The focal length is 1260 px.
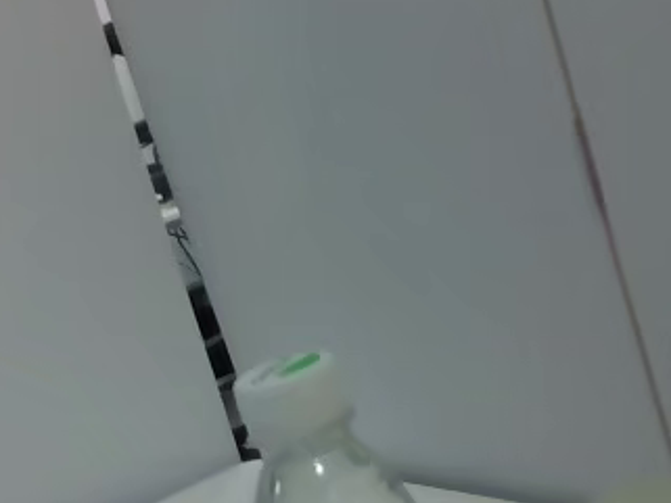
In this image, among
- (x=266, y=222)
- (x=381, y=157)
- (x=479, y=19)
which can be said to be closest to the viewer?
(x=479, y=19)

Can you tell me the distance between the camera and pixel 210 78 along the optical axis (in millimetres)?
835

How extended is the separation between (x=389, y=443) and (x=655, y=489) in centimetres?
30.8

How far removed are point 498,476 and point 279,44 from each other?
284 mm

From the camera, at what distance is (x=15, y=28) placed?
87.6 centimetres

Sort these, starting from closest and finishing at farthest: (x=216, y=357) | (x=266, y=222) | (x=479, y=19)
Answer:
(x=479, y=19) < (x=266, y=222) < (x=216, y=357)

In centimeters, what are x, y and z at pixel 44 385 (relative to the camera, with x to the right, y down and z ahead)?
(-20.6, 9.5, 88.2)

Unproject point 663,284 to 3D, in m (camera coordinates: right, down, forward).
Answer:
(0.145, 0.015, 0.583)

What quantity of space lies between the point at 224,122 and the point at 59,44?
0.15 m

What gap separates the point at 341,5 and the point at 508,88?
126 mm

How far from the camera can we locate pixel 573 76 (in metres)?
0.58

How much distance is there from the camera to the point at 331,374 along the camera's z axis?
36.7 cm

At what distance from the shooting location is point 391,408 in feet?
2.63

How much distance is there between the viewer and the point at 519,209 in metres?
0.64

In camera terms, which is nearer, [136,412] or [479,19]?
[479,19]

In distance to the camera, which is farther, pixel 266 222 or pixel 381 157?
pixel 266 222

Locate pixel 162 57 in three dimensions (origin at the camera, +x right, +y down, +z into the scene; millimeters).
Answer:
(-120, -135, 876)

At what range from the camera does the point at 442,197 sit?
26.99 inches

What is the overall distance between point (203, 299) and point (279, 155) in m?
0.19

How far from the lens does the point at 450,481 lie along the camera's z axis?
2.556ft

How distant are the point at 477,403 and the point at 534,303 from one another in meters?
0.10

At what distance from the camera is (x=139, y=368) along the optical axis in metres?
0.92
